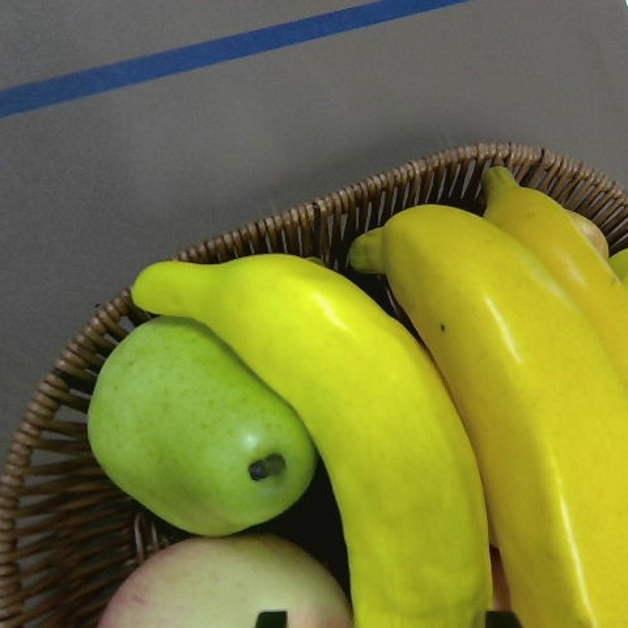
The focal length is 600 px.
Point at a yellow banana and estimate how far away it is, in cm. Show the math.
Pixel: (523, 363)
Opposite edges: (474, 447), (618, 380)
Apparent size = √((618 − 474)² + (447 − 380)²) = 159 px
Actual size ≈ 4.0 cm
Distance from the camera = focal length × actual size / apparent size = 600 × 4.0 / 159 = 15.1 cm
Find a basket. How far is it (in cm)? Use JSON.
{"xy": [67, 535], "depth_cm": 19.5}
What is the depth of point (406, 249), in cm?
17.8
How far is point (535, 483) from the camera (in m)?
0.143
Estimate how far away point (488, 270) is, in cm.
15.8
